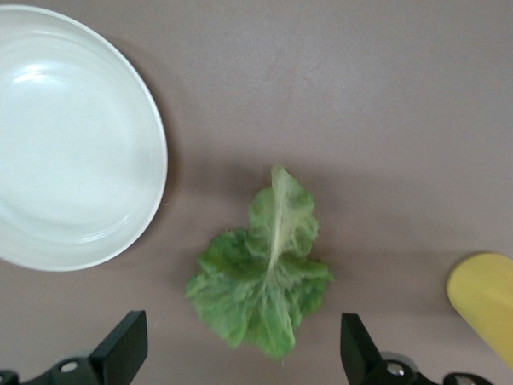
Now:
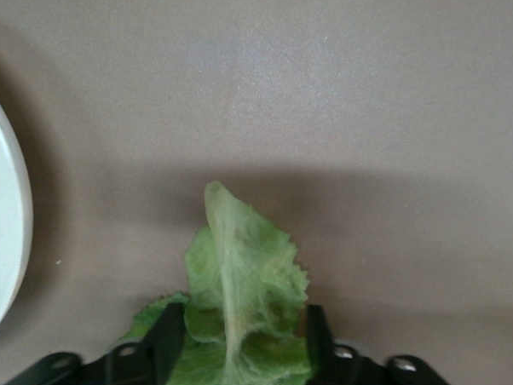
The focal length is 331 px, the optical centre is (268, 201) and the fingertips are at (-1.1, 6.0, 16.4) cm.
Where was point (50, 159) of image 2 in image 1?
[172, 140]
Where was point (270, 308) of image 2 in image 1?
[296, 239]
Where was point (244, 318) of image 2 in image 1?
[282, 242]
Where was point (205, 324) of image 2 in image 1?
[257, 245]
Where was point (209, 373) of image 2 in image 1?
[257, 274]
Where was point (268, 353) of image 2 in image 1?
[293, 264]
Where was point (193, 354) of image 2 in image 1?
[246, 265]
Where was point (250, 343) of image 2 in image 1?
[283, 258]
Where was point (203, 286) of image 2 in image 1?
[258, 223]
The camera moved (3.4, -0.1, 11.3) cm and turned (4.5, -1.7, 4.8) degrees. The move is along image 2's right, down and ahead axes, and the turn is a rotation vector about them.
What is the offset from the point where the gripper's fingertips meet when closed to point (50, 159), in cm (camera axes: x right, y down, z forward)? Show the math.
Same point in image 1: (172, 140)
Lens distortion: small
Without the rotation = (172, 140) rotated by (-4.5, 1.7, -4.8) degrees = (180, 175)
Parallax in x = 180 - 50 = 130 px
Pixels from centre = 180 - 268 = -88 px
Depth = (focal length × move right - pixels from centre × move ahead) / parallax = (331 × 3.4 - (-88) × 11.3) / 130 = (1125.4 - (-994.4)) / 130 = 2119.8 / 130 = 16.3 cm
Right of the camera ≈ -10.9 cm
Down from the camera ≈ -2.1 cm
Offset = (right, down, depth) - fingertips = (-10.9, -2.1, 16.3) - (-1.1, 6.0, 16.4) = (-9.8, -8.1, -0.1) cm
Would closing now pinch that exact spot? no
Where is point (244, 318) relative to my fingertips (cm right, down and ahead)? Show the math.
Same point in image 1: (282, 242)
Lens distortion: small
Without the rotation = (282, 242) rotated by (-4.5, 1.7, -4.8) degrees = (297, 267)
Parallax in x = 297 - 244 = 53 px
Pixels from centre = 297 - 268 = 29 px
Depth = (focal length × move right - pixels from centre × move ahead) / parallax = (331 × 3.4 - 29 × 11.3) / 53 = (1125.4 - 327.7) / 53 = 797.7 / 53 = 15.1 cm
Right of the camera = (x - centre x) × depth / focal length = (244 - 268) × 15.1 / 331 = -1.1 cm
Down from the camera = (y - centre y) × depth / focal length = (318 - 201) × 15.1 / 331 = 5.3 cm
Offset = (right, down, depth) - fingertips = (-1.1, 5.3, 15.1) - (-1.1, 6.0, 16.4) = (0.0, -0.7, -1.3) cm
Would closing now pinch that exact spot? yes
